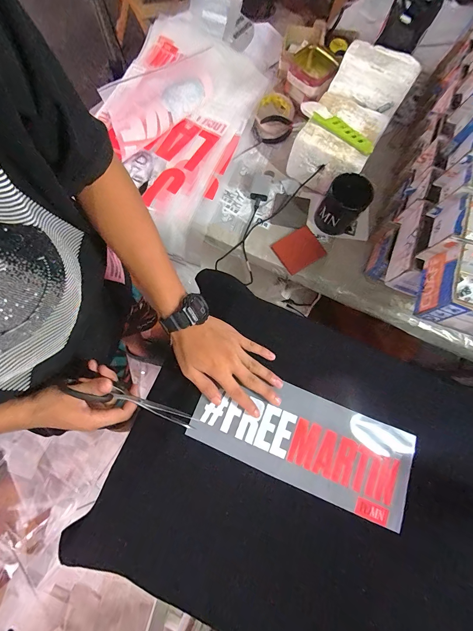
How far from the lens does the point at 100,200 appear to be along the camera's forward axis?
1.050 feet

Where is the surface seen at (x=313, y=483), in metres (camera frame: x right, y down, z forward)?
(0.100, 0.222, 0.405)

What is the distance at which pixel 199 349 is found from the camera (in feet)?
1.284

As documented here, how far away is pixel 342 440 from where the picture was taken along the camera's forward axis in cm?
42.3

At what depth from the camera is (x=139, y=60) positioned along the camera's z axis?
28.04 inches

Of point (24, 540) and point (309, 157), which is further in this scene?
point (24, 540)

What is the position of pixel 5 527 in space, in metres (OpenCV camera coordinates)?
(-0.881, 0.800, 1.082)

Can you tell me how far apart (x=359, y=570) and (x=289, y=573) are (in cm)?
10.1

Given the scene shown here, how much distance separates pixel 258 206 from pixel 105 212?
15.22 inches

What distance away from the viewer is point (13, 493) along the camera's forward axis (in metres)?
1.111

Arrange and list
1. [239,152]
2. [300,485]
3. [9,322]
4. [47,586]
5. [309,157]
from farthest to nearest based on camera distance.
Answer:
[47,586] > [239,152] > [309,157] > [300,485] > [9,322]

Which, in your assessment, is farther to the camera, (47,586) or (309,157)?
(47,586)

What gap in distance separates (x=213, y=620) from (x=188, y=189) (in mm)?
704

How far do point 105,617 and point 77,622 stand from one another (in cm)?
9.1

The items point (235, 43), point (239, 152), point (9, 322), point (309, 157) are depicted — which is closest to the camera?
point (9, 322)

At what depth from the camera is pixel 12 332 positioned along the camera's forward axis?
0.276 m

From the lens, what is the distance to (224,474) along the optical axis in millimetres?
513

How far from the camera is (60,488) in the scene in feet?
3.679

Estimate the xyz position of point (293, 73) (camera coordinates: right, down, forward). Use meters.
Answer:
(0.127, -0.549, 0.648)

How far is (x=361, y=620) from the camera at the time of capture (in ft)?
1.322

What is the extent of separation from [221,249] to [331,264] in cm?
23.9

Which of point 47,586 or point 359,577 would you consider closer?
point 359,577

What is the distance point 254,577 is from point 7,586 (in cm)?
123.8
